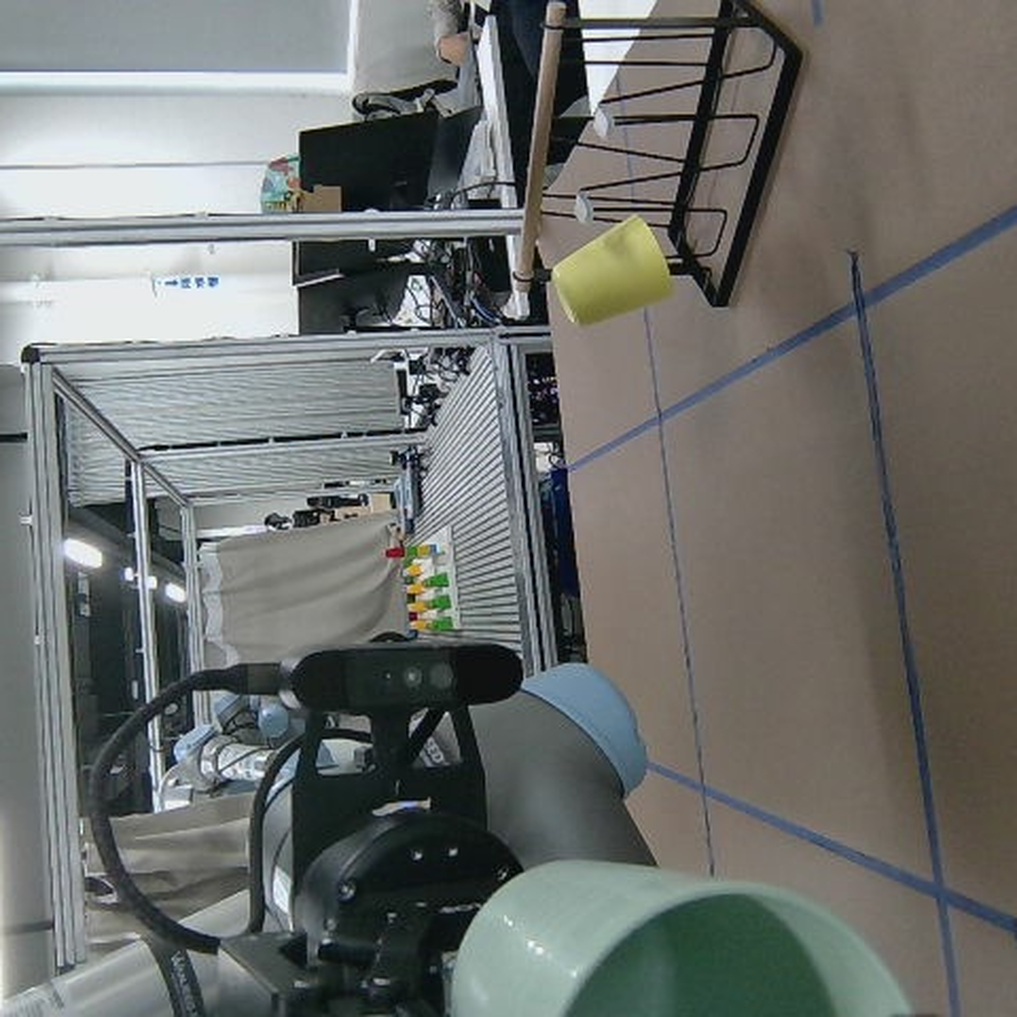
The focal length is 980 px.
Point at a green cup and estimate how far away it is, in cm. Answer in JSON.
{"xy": [579, 937], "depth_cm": 21.0}
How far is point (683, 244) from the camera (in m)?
0.949
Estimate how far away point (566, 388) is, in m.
1.440
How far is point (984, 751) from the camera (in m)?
0.596
